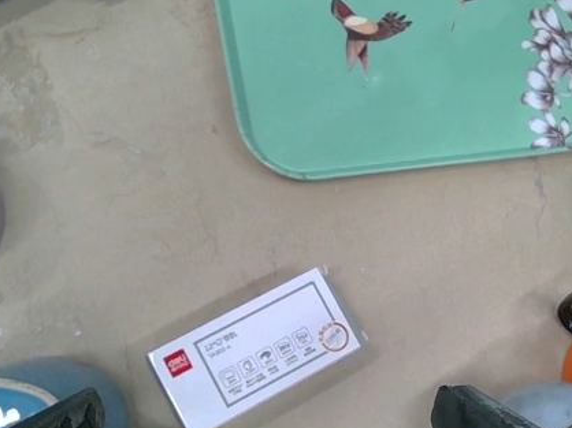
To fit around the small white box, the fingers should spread 2 in.
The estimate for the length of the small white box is 4 in.
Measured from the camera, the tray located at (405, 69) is 16 in away.
